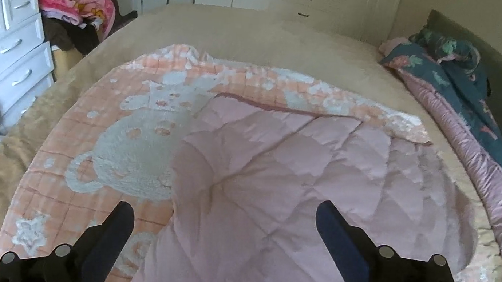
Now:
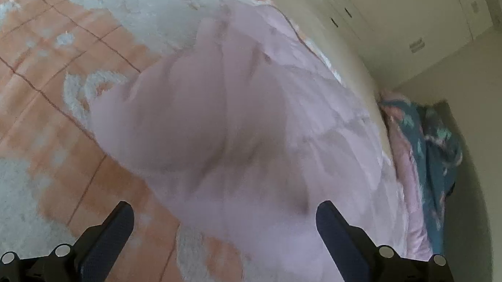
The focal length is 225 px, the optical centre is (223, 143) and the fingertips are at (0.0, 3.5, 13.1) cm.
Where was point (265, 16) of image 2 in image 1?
[219, 111]
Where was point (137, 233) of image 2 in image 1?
out of view
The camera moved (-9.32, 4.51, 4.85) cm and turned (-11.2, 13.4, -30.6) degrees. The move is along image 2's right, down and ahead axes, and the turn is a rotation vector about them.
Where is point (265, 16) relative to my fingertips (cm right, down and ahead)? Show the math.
Match in image 1: (219, 111)
Lens distortion: too large to triangulate
Estimated depth ≈ 23.9 cm
Right of the camera ≈ 5.1 cm
Down from the camera ≈ -15.4 cm
Offset = (right, down, depth) − fingertips = (5.1, -15.4, 23.9) − (0.0, 3.5, 13.1) = (5.1, -18.9, 10.8) cm
If I closed now, would that point be between the fingertips? no
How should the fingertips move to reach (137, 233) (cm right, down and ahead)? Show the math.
Match in image 1: out of view, so can't triangulate
Estimated depth ≈ 14.0 cm
Right of the camera ≈ -6.0 cm
Down from the camera ≈ 6.3 cm
Offset = (right, down, depth) − fingertips = (-6.0, 6.3, 14.0) − (0.0, 3.5, 13.1) = (-6.0, 2.8, 0.9) cm
If I closed now, would that point be between the fingertips? no
